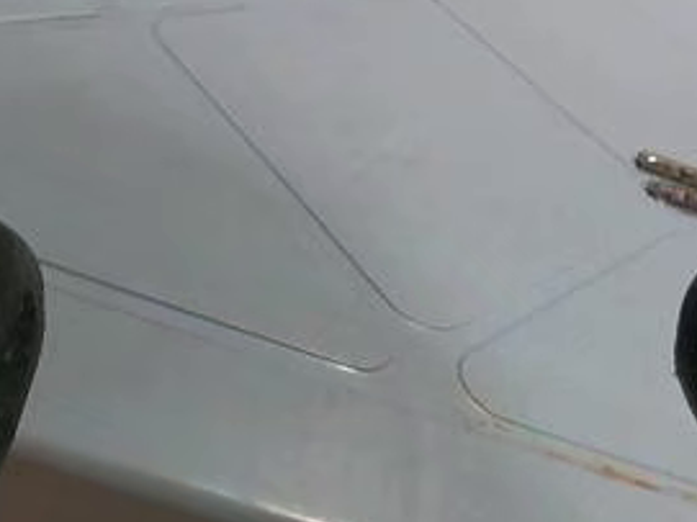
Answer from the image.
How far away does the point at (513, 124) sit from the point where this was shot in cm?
About 27.8 cm.
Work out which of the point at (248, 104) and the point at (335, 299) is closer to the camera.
The point at (335, 299) is closer to the camera.
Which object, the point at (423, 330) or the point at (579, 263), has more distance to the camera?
Probably the point at (579, 263).
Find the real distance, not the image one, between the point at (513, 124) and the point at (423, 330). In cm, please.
~10.2 cm
